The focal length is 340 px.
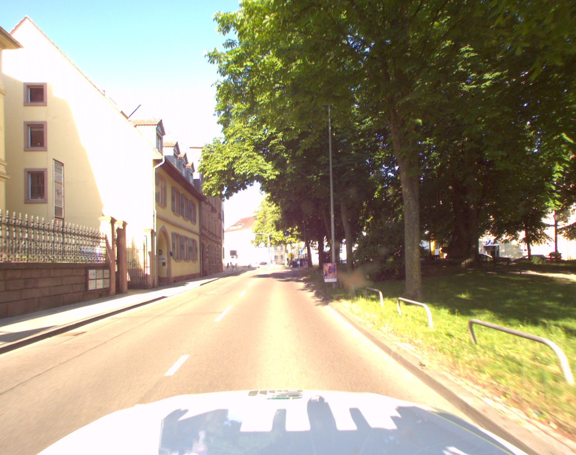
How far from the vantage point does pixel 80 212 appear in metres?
19.8

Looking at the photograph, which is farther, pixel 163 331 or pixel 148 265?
pixel 148 265

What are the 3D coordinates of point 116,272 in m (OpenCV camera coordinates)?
(-8.13, 2.10, 15.32)

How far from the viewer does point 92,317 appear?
29.6 ft

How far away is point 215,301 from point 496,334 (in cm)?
898

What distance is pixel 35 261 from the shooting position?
9.85 meters

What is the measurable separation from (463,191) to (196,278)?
21.3 m

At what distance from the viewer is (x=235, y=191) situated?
65.8 ft

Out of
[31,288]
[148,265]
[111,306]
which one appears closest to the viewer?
[31,288]

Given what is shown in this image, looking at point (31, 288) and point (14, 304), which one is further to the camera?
point (31, 288)

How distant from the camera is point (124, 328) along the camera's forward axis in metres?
7.76

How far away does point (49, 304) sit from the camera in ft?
33.6

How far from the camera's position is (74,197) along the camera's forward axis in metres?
19.9

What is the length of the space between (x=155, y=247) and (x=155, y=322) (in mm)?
12533

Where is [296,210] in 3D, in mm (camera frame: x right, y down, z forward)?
(803, -1709, 36481)

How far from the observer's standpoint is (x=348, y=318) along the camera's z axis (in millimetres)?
8329

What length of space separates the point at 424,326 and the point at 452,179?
17.8 meters

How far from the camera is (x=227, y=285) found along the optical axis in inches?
838

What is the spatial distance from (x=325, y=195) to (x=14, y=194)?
19.5 m

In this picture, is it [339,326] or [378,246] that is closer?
[339,326]

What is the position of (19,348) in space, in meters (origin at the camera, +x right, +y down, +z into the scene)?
(-5.31, 2.33, 6.15)

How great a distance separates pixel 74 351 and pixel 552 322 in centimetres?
856

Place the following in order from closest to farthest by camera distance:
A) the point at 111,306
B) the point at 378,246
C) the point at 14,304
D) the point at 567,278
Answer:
the point at 14,304, the point at 111,306, the point at 567,278, the point at 378,246
